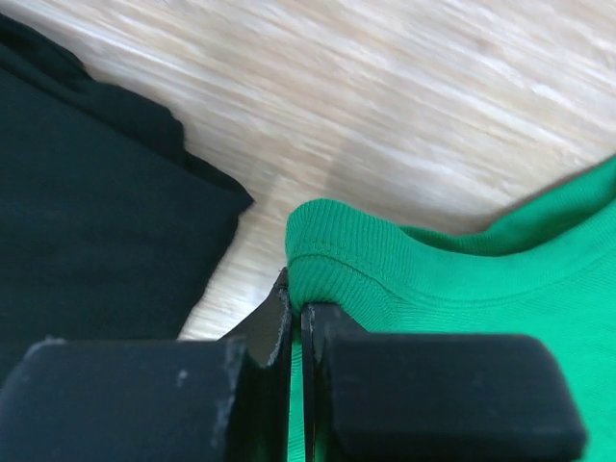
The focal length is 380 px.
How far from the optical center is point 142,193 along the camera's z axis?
0.467 feet

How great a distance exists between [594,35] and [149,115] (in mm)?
195

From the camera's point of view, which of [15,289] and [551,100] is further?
[551,100]

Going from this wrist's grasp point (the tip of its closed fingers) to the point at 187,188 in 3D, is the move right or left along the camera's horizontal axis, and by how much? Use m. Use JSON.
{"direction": "left", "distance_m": 0.044}

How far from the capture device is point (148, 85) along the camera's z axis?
161mm

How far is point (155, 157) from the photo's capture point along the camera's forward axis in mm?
144

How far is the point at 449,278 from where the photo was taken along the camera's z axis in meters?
0.168

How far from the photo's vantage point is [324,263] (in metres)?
0.131

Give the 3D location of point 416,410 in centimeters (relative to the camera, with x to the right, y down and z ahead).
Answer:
(0.9, 1.4, 3.0)

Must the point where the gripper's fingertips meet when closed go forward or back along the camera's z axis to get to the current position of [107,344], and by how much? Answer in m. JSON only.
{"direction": "back", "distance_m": 0.115}

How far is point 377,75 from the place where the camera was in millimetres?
166

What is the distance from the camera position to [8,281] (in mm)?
142

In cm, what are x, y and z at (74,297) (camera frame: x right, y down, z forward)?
(-9.2, 2.5, 14.7)

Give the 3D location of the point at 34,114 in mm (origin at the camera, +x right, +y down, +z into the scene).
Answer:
(-100, -43, 136)

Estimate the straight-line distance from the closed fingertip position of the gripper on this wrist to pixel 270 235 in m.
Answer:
0.041

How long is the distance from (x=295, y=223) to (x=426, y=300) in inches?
2.74

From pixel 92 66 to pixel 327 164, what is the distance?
0.108m

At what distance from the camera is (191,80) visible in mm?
162

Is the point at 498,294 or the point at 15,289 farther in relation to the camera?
the point at 498,294

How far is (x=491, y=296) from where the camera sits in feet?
0.595

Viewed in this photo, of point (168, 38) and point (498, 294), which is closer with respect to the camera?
point (168, 38)

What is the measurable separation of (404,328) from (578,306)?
100mm

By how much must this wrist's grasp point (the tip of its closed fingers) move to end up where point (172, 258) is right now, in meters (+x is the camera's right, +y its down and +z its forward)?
(-0.051, -0.008, 0.002)

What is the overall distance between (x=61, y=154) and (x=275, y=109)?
0.086 metres

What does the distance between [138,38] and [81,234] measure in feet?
0.276
